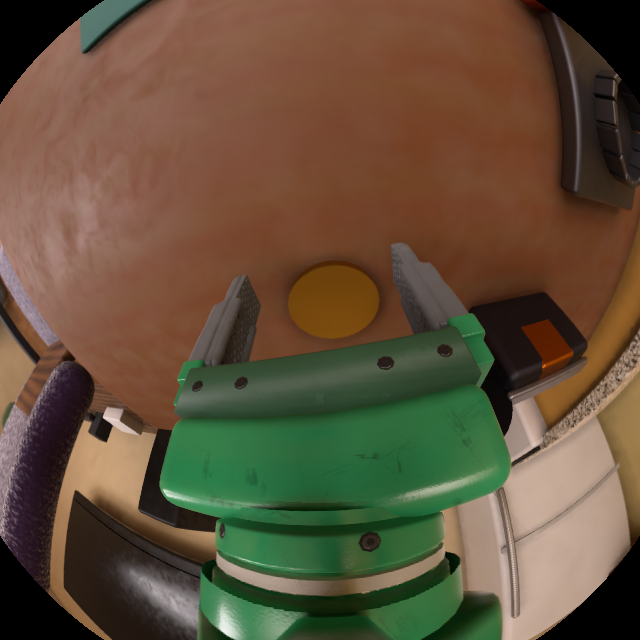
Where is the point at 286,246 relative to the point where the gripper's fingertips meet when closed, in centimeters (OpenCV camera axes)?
(-2.4, -2.3, 0.6)

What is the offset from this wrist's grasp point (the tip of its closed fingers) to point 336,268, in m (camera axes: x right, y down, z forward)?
(0.011, -0.007, 0.009)

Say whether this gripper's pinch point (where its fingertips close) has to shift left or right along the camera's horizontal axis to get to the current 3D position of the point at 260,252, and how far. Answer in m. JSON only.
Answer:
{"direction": "left", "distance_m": 0.043}

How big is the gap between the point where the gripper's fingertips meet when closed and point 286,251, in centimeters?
3.2

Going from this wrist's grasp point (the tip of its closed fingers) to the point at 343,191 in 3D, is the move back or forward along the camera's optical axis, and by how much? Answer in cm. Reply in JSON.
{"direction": "back", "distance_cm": 2.0}

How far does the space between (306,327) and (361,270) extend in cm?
6.7

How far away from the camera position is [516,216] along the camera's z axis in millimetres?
130

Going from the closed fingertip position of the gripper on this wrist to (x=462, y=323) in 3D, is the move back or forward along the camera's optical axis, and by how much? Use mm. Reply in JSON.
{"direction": "back", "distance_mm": 77}

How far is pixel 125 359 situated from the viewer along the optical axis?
244 mm

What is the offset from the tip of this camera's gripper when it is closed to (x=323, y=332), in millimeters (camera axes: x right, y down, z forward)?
(2, 40, 50)

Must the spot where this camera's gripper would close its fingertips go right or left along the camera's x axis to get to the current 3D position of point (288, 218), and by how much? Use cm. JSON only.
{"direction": "left", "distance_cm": 2.1}

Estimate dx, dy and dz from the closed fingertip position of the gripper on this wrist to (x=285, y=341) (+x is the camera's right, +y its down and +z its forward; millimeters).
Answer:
(-33, 49, 68)

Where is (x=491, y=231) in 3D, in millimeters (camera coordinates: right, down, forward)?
(138, -71, 143)

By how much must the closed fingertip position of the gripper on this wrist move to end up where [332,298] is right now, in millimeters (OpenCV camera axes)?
(9, 12, 26)

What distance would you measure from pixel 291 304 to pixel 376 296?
66 mm

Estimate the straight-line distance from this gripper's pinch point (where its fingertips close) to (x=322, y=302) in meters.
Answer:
0.032

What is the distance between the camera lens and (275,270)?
0.554 ft

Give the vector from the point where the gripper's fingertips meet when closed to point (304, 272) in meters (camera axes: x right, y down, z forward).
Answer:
(-0.012, -0.006, 0.015)

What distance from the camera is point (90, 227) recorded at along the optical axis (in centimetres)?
12.4

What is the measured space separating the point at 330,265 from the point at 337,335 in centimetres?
6.9
